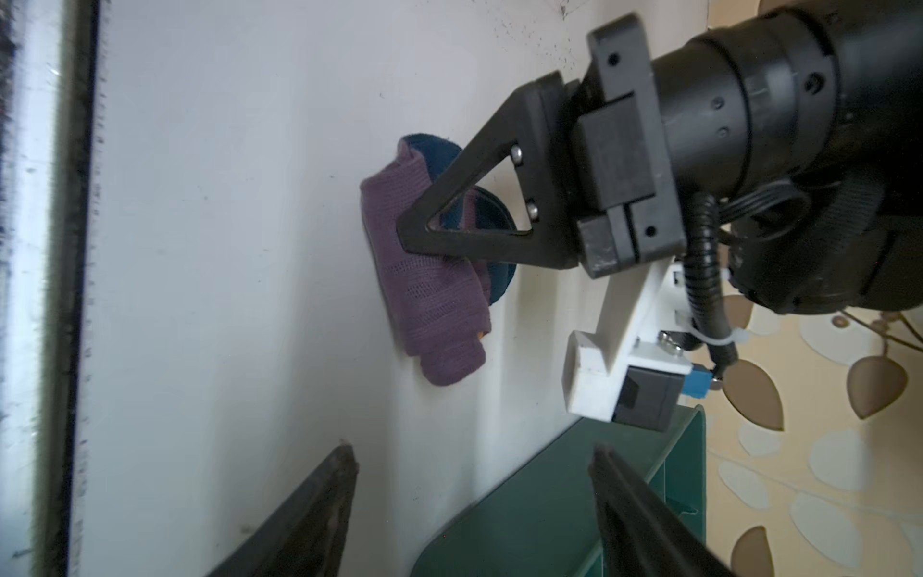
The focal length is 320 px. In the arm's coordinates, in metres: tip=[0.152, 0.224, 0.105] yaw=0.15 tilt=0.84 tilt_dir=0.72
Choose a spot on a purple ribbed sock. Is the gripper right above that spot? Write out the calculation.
Purple ribbed sock: at (434, 291)
Where the gripper would land: (339, 378)
Offset right in the picture ≈ 0.032 m
Offset up in the picture ≈ 0.042 m
Picture right, in the arm's axes = (cos(yaw), sin(yaw)) = (cos(0.15), sin(0.15)) = (0.989, 0.149)
Picture up, in the arm's axes = (-sin(yaw), cos(yaw)) = (-0.149, 0.989)
Move = offset right × picture right + offset up × picture up = 0.032 × (0.989, 0.149) + 0.042 × (-0.149, 0.989) = (0.025, 0.046) m
Goal = tip + move = (0.152, 0.224) + (0.025, 0.046) = (0.177, 0.270) m
Distance to move = √(0.025² + 0.046²) = 0.052 m
Lined up (within 0.02 m)? 0.052 ≥ 0.02, so no
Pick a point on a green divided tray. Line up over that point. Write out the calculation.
Green divided tray: at (530, 532)
Where the gripper would land: (339, 378)
Offset right in the picture ≈ 0.095 m
Offset up in the picture ≈ -0.100 m
Picture right, in the arm's axes = (cos(yaw), sin(yaw)) = (cos(0.15), sin(0.15)) = (0.989, 0.149)
Picture up, in the arm's axes = (-sin(yaw), cos(yaw)) = (-0.149, 0.989)
Move = offset right × picture right + offset up × picture up = 0.095 × (0.989, 0.149) + (-0.100) × (-0.149, 0.989) = (0.109, -0.085) m
Goal = tip + move = (0.152, 0.224) + (0.109, -0.085) = (0.261, 0.139) m
Distance to move = √(0.109² + (-0.085)²) = 0.138 m
Lined up before the move (within 0.02 m)? 0.138 ≥ 0.02, so no
